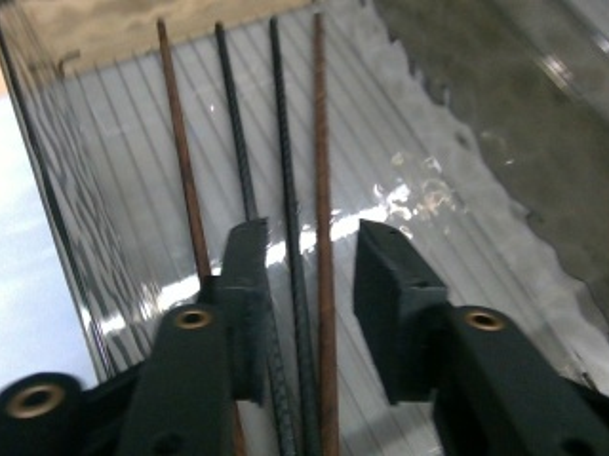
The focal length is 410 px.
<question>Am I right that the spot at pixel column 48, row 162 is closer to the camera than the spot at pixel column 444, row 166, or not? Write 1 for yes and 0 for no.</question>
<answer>1</answer>
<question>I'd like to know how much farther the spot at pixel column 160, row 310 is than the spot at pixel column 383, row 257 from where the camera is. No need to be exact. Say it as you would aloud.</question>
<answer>Seventy-six millimetres.</answer>
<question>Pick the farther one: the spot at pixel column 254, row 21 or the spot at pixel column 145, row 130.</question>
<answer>The spot at pixel column 254, row 21.</answer>
